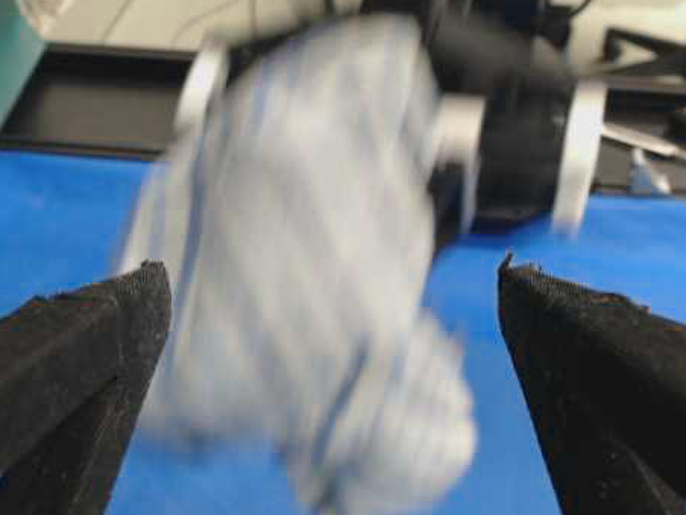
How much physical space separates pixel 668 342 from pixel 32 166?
0.70 meters

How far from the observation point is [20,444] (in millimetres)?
104

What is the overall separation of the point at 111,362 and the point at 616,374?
0.07m

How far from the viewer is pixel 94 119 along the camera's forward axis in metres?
0.82

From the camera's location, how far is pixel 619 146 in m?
0.80

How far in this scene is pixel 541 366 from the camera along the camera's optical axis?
0.474 ft

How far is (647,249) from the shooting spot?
678 mm

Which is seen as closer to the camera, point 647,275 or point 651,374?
point 651,374

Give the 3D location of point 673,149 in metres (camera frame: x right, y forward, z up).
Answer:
(0.269, 0.792, 0.088)

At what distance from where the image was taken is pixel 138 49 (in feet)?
2.97

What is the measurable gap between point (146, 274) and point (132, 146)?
2.121 feet

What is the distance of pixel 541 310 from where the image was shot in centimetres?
14.2

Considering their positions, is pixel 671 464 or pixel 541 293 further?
pixel 541 293

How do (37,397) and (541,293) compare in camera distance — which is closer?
(37,397)

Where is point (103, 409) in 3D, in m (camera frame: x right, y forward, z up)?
(-0.035, 0.139, -0.022)

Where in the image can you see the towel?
(305, 304)

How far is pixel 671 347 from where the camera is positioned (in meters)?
0.12

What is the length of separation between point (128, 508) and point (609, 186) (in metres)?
0.44
